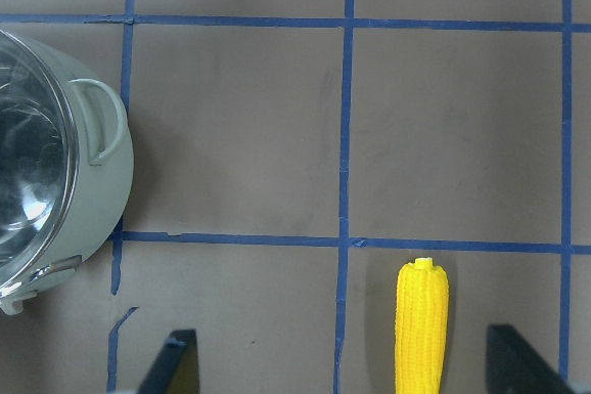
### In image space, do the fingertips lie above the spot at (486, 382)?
yes

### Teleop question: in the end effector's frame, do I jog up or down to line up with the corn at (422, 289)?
down

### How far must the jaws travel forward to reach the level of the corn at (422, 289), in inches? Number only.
11.5

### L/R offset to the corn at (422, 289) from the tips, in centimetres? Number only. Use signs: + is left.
-10.1

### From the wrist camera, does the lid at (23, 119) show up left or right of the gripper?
left

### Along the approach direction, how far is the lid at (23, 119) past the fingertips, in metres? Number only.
0.316

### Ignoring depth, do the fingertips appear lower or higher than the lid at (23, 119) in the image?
lower

